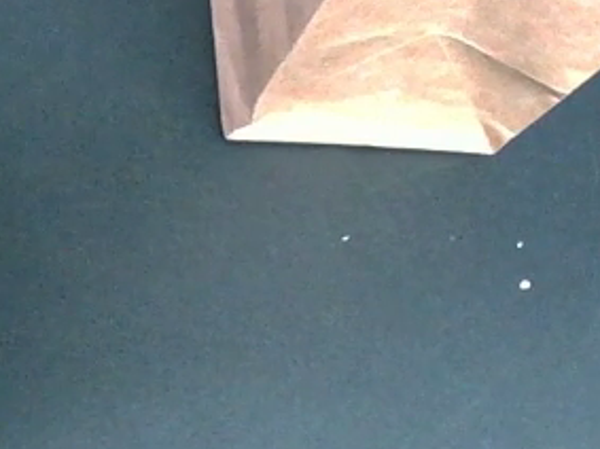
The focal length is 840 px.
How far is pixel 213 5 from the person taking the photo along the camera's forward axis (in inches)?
13.19

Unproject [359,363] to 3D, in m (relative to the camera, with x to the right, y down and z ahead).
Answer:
(0.022, 0.051, 0.302)

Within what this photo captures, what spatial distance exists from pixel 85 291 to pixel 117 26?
0.105 metres

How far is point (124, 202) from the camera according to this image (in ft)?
0.964

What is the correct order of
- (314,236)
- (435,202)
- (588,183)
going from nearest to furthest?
(314,236)
(435,202)
(588,183)

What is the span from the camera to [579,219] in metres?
0.363

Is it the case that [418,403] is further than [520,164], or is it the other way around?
[520,164]

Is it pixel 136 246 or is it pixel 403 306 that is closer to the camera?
pixel 136 246

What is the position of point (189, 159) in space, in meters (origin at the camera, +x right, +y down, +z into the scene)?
(-0.041, -0.023, 0.309)

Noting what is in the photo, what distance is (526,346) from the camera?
0.330 metres

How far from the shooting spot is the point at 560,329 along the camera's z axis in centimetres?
33.8

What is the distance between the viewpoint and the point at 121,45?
317 millimetres

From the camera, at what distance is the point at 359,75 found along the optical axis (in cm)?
30.2

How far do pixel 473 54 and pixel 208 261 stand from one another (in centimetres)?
11.9

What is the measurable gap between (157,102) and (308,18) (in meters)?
0.083

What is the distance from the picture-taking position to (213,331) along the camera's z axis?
0.942ft

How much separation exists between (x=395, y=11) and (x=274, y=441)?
146 millimetres

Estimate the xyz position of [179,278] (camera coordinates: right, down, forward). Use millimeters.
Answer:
(-42, 19, 290)

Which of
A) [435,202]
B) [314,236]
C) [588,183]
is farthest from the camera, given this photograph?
[588,183]

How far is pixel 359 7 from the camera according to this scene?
25.4 centimetres

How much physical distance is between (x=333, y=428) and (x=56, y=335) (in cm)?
10.1

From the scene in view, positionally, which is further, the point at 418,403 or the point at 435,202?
the point at 435,202

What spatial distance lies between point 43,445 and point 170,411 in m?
0.042
